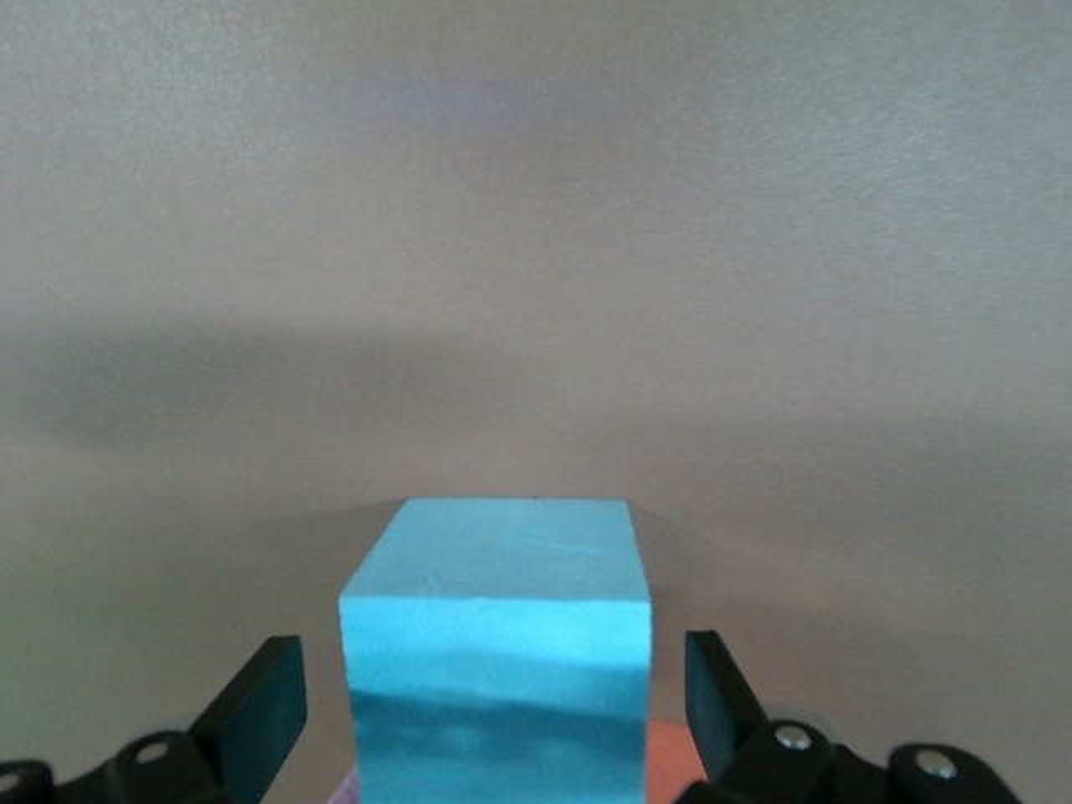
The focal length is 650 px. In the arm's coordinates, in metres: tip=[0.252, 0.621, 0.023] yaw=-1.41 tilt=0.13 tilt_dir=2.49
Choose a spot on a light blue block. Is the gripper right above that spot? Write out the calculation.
Light blue block: pixel (496, 615)
Going straight down, the gripper lands at: (497, 640)
Error right in the picture ≈ 0.005 m
Error up in the picture ≈ 0.026 m
Picture right, in the arm's axes = (cos(yaw), sin(yaw)) = (cos(-1.41), sin(-1.41)) = (0.160, -0.987)
Picture up, in the arm's axes = (-sin(yaw), cos(yaw)) = (0.987, 0.160)
Move = error right · picture right + error up · picture up = 0.005 · (0.160, -0.987) + 0.026 · (0.987, 0.160) = (0.026, -0.001) m
New position = tip + move = (0.252, 0.621) + (0.026, -0.001) = (0.278, 0.620) m
Length of the move = √(0.026² + (-0.001)²) = 0.026 m
Lined up (within 0.02 m)? 0.026 ≥ 0.02, so no
